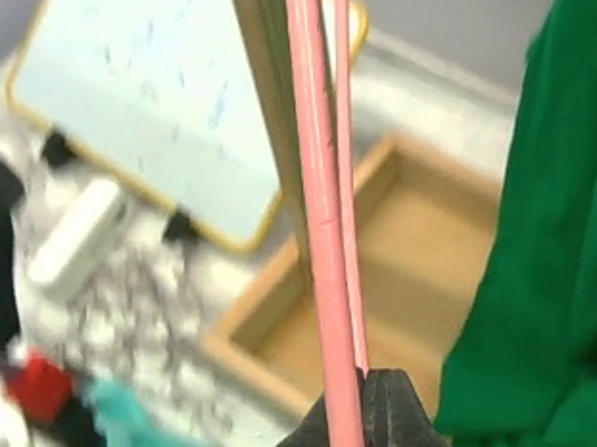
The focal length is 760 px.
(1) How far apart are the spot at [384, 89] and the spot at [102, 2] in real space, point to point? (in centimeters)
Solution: 25.6 centimeters
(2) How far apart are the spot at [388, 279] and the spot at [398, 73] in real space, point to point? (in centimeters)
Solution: 23.1 centimeters
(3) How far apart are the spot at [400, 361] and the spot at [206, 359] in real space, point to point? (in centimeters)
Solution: 14.8 centimeters
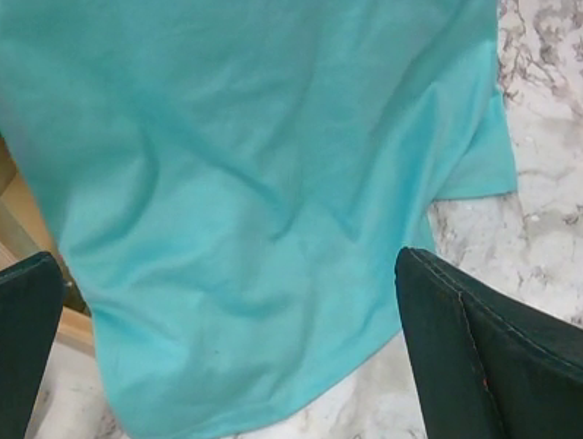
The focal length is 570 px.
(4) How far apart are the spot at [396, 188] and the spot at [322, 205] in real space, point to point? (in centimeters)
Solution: 6.2 centimeters
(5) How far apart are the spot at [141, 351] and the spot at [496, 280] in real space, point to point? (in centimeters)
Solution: 27.6 centimeters
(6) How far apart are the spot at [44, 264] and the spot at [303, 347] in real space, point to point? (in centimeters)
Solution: 30.8 centimeters
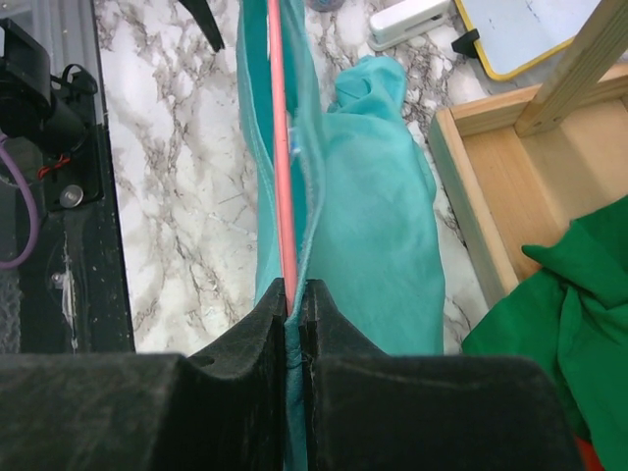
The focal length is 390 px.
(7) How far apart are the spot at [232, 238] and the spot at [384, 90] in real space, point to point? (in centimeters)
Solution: 23.9 centimeters
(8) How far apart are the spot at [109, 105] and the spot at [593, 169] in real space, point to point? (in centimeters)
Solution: 59.7 centimeters
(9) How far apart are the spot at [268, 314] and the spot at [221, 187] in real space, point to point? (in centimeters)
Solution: 38.0 centimeters
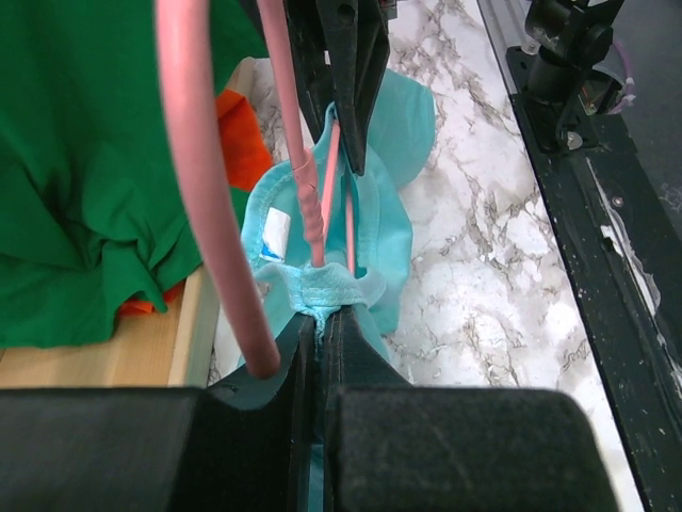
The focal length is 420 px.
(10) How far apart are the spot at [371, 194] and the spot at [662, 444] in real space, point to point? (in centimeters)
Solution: 34.4 centimeters
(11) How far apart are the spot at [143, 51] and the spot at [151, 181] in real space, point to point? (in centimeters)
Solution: 12.9 centimeters
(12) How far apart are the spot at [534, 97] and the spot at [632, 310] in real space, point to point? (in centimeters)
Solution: 29.9 centimeters
